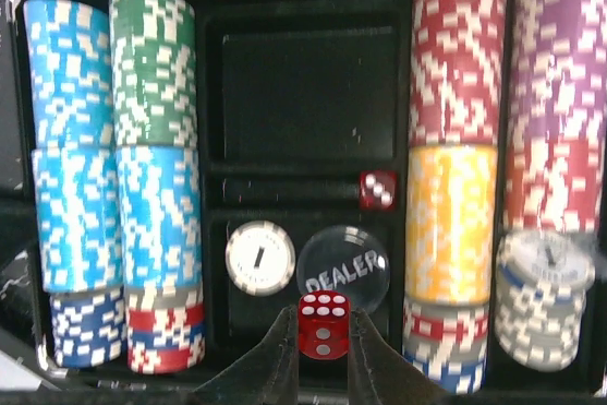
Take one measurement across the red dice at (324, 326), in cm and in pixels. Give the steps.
True size ≈ 2.3 cm
Edge pixels: (324, 290), (324, 359)
Size in the image = 359 - 290 = 69 px
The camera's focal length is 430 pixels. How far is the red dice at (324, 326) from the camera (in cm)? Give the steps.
Depth = focal length * true size / size in the image = 430 * 2.3 / 69 = 14.3 cm
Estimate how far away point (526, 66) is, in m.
0.175
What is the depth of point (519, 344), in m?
0.193
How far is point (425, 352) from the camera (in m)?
0.197
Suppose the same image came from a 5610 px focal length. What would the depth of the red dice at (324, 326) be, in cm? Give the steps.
Depth = focal length * true size / size in the image = 5610 * 2.3 / 69 = 187.0 cm
